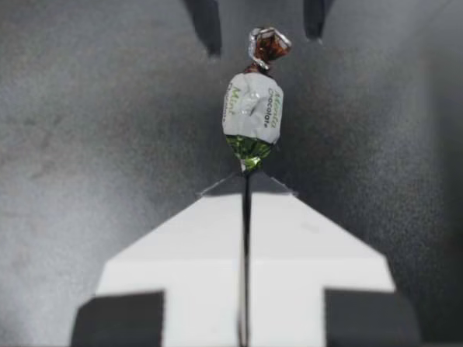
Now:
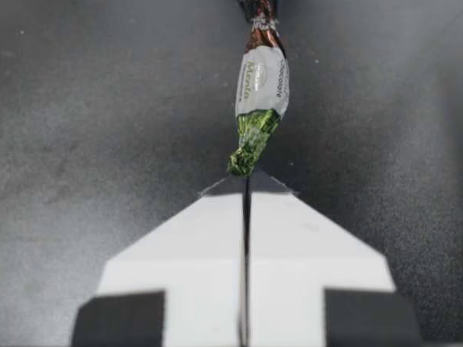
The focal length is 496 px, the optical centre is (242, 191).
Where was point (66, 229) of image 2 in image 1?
[51, 205]
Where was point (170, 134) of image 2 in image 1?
[156, 111]
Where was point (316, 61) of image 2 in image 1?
[306, 40]
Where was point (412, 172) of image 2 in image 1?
[396, 161]
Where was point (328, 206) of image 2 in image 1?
[312, 191]
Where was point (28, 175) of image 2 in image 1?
[11, 147]
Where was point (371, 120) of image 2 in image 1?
[359, 105]
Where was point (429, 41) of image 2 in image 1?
[421, 24]
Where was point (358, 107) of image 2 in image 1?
[346, 91]
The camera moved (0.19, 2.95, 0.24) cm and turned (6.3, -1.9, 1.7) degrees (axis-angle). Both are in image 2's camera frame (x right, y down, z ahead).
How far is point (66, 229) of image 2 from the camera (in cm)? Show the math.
In image 1: (51, 205)
Lens distortion: small
Without the rotation = (51, 205) rotated by (-6.3, 1.9, -1.7) degrees = (69, 265)
Parallax in y = 265 - 229 = 36 px
Pixels from centre = 265 - 191 = 74 px
Depth = (focal length * move down - pixels from centre * move ahead) / parallax = (496 * 2.95 - 74 * 0.24) / 36 = (1463.2 - 17.76) / 36 = 1445.44 / 36 = 40.2 cm
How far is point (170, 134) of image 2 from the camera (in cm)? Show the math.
In image 1: (156, 111)
Lens distortion: small
Without the rotation = (156, 111) rotated by (-6.3, 1.9, -1.7) degrees = (172, 169)
Parallax in y = 169 - 134 = 35 px
Pixels from centre = 169 - 191 = -22 px
Depth = (focal length * move down - pixels from centre * move ahead) / parallax = (496 * 2.95 - (-22) * 0.24) / 35 = (1463.2 - (-5.28)) / 35 = 1468.48 / 35 = 42.0 cm
